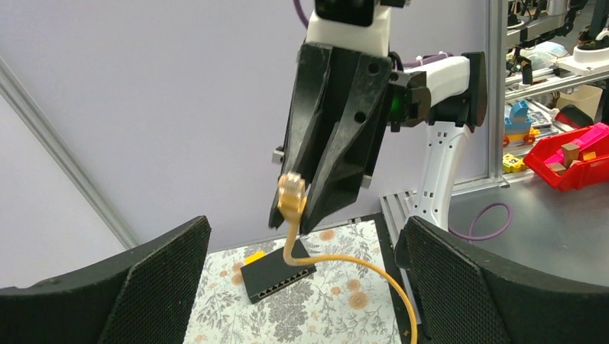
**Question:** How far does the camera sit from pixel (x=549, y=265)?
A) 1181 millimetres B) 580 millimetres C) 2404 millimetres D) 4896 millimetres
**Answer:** B)

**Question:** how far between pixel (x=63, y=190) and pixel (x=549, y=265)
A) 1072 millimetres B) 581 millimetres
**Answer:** A)

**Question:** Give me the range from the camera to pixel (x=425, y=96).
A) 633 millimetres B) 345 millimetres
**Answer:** B)

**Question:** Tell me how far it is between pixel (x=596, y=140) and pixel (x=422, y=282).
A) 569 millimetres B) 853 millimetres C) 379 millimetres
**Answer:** B)

